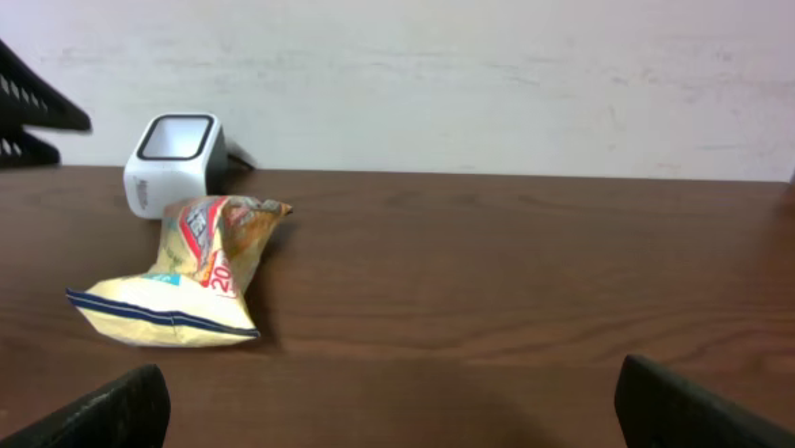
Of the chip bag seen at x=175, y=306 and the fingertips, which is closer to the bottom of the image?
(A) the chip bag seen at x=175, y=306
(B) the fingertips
B
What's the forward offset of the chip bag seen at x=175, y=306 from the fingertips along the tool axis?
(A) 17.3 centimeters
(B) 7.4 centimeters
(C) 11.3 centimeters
A
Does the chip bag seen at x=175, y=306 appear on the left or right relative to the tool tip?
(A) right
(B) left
B
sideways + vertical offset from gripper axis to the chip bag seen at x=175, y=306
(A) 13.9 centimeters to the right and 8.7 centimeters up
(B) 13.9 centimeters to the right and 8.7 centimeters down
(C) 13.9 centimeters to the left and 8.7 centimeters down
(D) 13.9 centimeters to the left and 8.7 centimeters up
C
